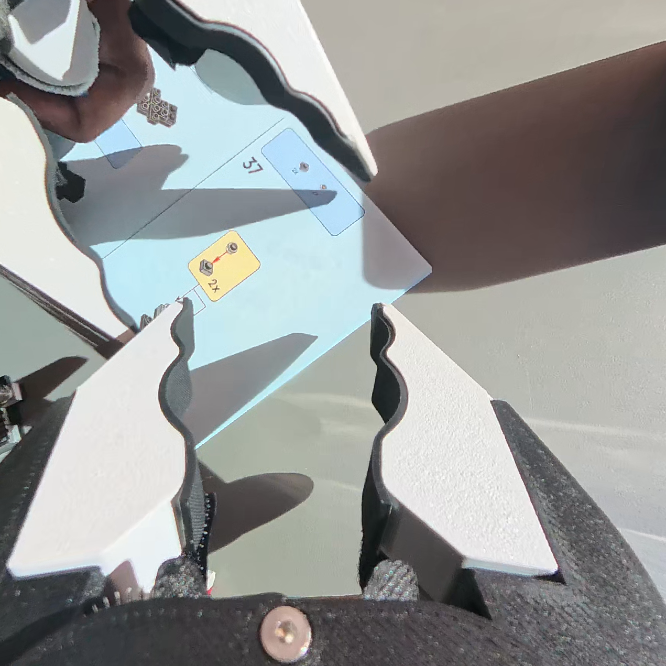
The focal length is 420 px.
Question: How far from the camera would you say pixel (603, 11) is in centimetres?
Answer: It's roughly 19.1 centimetres from the lens.

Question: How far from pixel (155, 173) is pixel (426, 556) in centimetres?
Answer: About 19.2 centimetres apart.

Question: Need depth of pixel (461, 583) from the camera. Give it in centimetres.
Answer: 6.5 centimetres.

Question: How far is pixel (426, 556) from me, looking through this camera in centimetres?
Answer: Approximately 6.8 centimetres.

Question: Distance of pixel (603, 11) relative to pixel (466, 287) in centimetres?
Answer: ~13.0 centimetres

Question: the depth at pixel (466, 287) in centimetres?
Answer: Depth: 17.1 centimetres.

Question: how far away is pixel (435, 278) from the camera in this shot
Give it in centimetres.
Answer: Close to 17.2 centimetres.

